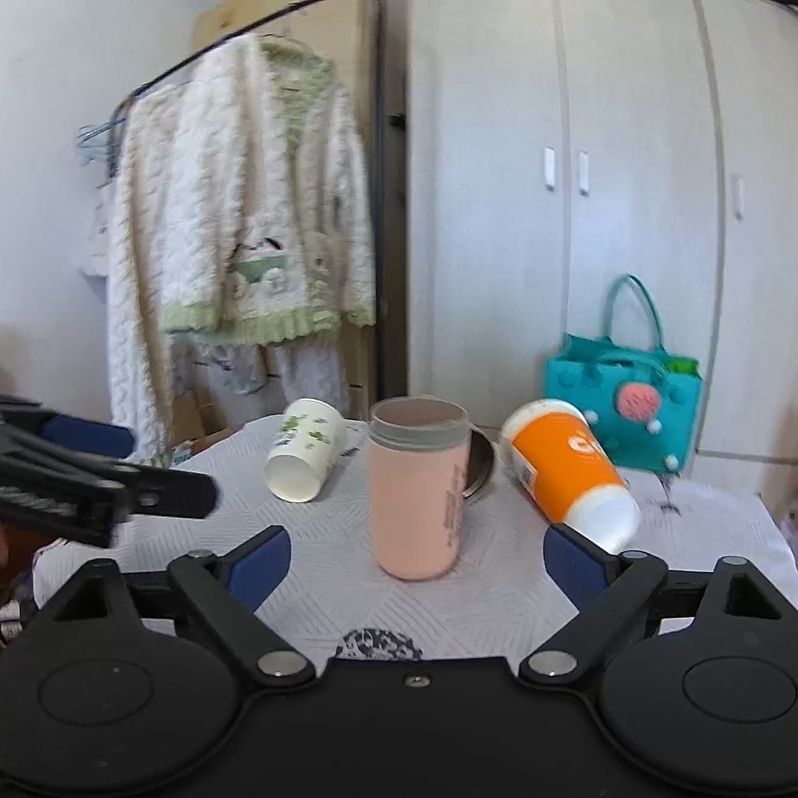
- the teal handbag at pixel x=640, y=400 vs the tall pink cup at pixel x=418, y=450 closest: tall pink cup
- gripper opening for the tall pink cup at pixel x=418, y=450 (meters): 0.057
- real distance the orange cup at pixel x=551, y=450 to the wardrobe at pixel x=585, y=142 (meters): 0.789
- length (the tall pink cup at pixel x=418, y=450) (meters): 0.121
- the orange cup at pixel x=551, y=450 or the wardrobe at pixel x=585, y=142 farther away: wardrobe
